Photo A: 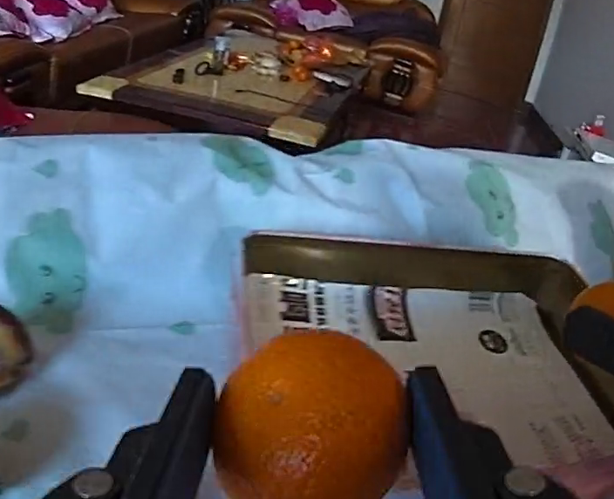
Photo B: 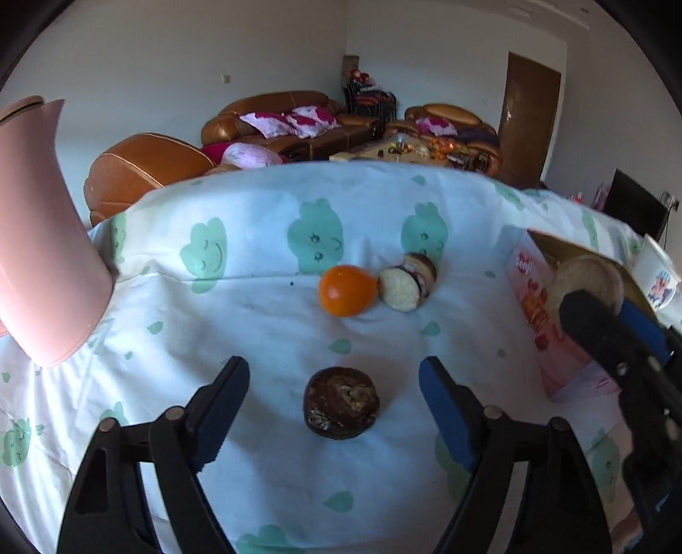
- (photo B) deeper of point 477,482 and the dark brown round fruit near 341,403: The dark brown round fruit near 341,403.
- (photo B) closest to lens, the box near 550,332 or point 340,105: The box near 550,332.
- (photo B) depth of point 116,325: 157 mm.
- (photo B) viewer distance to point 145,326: 153 mm.
